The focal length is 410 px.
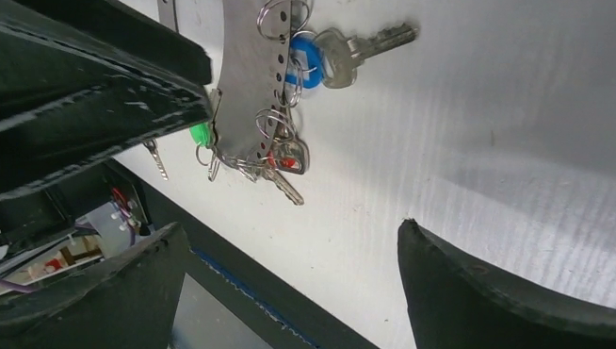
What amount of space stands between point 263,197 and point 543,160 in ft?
0.58

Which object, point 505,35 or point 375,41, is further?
point 375,41

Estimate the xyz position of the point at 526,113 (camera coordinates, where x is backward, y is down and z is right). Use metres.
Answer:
(-0.131, -0.019, 0.069)

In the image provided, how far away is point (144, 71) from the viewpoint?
124mm

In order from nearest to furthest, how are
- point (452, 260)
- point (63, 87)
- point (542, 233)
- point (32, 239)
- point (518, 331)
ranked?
point (518, 331) < point (452, 260) < point (63, 87) < point (542, 233) < point (32, 239)

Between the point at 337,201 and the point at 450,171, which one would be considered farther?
the point at 337,201

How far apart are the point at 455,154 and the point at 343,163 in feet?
0.20

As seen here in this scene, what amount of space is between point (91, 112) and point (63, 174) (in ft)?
0.07

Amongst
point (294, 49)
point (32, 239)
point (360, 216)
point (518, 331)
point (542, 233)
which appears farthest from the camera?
point (32, 239)

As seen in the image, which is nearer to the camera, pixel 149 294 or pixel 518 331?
pixel 518 331

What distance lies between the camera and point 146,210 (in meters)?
0.48

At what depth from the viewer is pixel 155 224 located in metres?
0.48

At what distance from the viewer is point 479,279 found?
9.0 centimetres

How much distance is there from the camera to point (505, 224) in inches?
6.15

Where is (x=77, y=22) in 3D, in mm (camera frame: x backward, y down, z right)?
(-117, -45, -68)

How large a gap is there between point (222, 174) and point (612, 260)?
233 mm

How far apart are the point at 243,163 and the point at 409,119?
12.8 centimetres

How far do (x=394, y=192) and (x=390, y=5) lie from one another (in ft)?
0.27

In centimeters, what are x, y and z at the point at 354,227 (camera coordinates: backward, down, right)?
(-22.2, 2.9, 2.5)

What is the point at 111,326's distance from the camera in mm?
85

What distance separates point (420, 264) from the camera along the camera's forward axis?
0.12 m

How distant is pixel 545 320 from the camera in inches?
2.49

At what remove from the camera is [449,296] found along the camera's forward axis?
0.10 m
